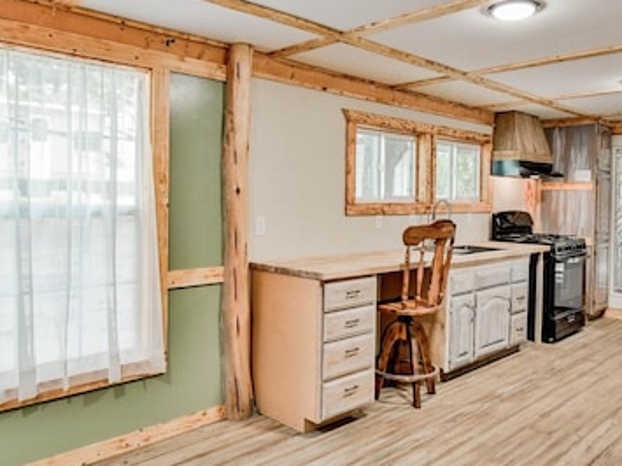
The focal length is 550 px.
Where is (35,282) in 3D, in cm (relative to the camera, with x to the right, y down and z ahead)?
(-131, 23, 282)

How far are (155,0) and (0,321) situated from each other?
1.69 metres

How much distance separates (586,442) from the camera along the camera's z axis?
121 inches

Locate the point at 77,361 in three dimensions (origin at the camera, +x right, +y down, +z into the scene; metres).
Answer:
(-1.16, 0.64, 2.96)

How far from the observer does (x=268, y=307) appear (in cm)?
356

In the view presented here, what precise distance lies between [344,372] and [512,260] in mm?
2145

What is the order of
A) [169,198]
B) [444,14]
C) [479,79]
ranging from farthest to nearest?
[479,79] → [169,198] → [444,14]

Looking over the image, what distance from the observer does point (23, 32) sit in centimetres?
275

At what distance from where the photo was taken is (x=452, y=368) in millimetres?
4125

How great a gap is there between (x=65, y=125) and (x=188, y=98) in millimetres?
758

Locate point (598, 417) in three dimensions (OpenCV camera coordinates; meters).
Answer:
(1.83, 1.17, 3.40)

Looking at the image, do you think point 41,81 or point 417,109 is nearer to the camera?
point 41,81

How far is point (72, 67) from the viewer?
288 cm

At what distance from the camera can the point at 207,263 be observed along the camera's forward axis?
3.51 metres

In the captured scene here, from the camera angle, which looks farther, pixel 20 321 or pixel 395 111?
pixel 395 111

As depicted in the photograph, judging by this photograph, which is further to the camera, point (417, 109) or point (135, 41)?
point (417, 109)

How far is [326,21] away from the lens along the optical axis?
117 inches

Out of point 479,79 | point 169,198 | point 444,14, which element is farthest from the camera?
point 479,79

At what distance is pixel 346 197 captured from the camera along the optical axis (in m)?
4.28

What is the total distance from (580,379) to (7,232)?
392 cm

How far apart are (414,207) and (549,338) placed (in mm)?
1864

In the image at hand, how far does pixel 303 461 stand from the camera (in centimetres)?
301

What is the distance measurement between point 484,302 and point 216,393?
7.16 ft
